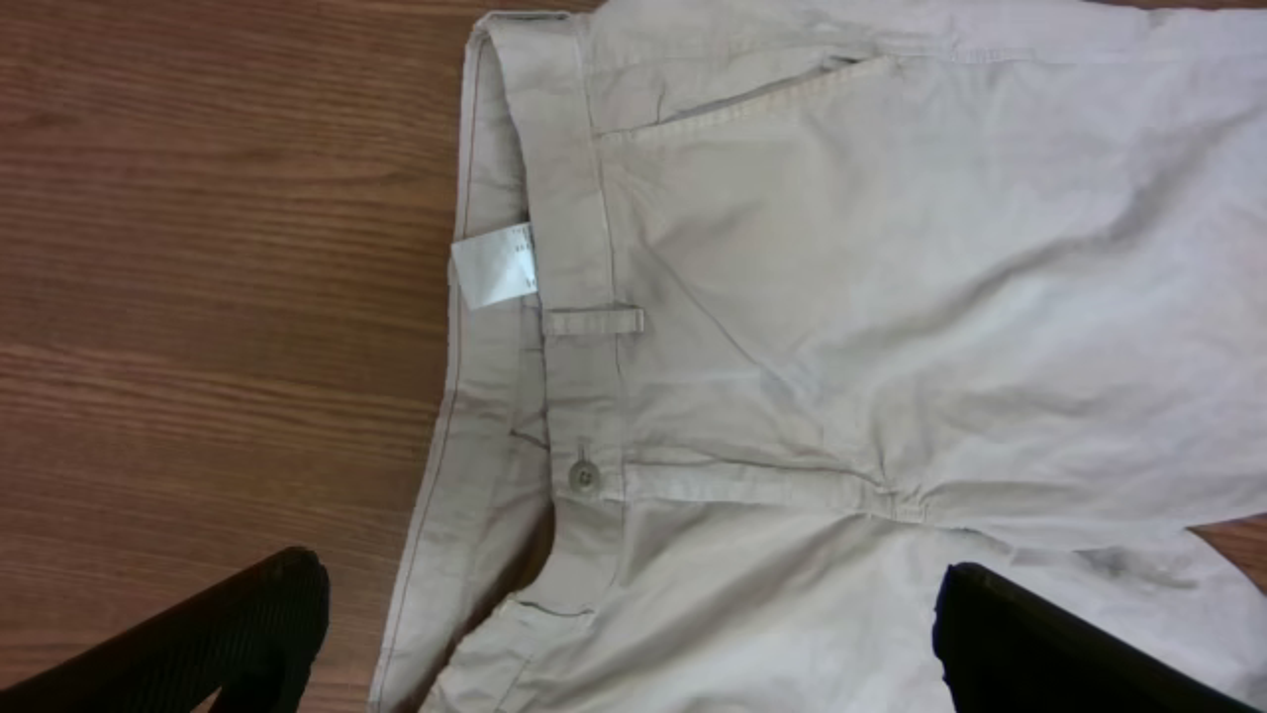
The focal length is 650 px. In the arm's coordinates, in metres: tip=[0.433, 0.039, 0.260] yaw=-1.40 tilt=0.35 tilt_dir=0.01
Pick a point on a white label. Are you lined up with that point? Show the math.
White label: pixel (495, 260)
Spot straight below the gripper: (606, 366)
Offset right in the picture ≈ -0.061 m
Offset up in the picture ≈ 0.059 m
Picture right, in the arm's axes = (cos(yaw), sin(yaw)) = (cos(-1.40), sin(-1.40)) = (0.170, -0.985)
Picture up, in the arm's axes = (-sin(yaw), cos(yaw)) = (0.985, 0.170)
Move = offset right * picture right + offset up * picture up = -0.061 * (0.170, -0.985) + 0.059 * (0.985, 0.170) = (0.048, 0.070) m
Goal = tip + move = (0.433, 0.039) + (0.048, 0.070) = (0.481, 0.109) m
Length of the move = sqrt(0.048^2 + 0.070^2) = 0.085 m
Lined up (within 0.02 m)? 0.085 >= 0.02, so no
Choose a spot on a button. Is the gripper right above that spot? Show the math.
Button: pixel (583, 476)
Spot straight below the gripper: (606, 366)
Offset right in the picture ≈ -0.014 m
Offset up in the picture ≈ -0.063 m
Picture right, in the arm's axes = (cos(yaw), sin(yaw)) = (cos(-1.40), sin(-1.40)) = (0.170, -0.985)
Picture up, in the arm's axes = (-sin(yaw), cos(yaw)) = (0.985, 0.170)
Move = offset right * picture right + offset up * picture up = -0.014 * (0.170, -0.985) + (-0.063) * (0.985, 0.170) = (-0.064, 0.003) m
Goal = tip + move = (0.433, 0.039) + (-0.064, 0.003) = (0.369, 0.042) m
Length of the move = sqrt((-0.064)^2 + 0.003^2) = 0.064 m
Lined up (within 0.02 m)? 0.064 >= 0.02, so no
